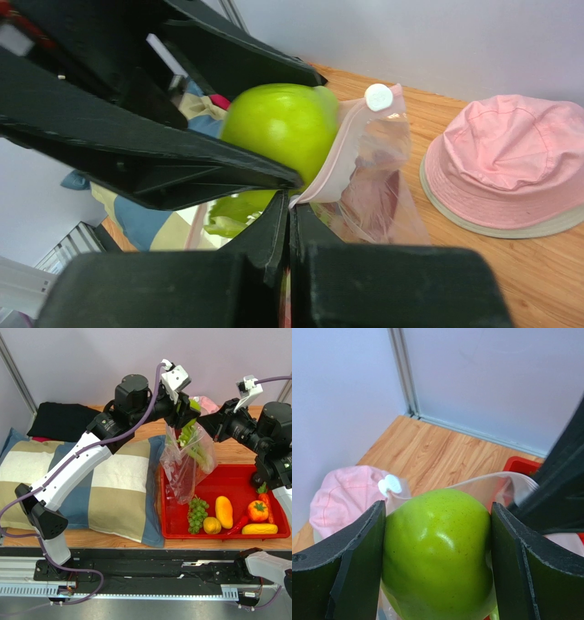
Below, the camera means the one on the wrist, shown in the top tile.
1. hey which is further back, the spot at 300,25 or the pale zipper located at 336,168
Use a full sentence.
Measured from the camera, the farther of the spot at 300,25 and the pale zipper located at 336,168 is the spot at 300,25.
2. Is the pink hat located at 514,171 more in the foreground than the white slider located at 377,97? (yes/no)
no
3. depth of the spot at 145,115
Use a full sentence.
The scene depth at the spot at 145,115 is 14.9 cm.
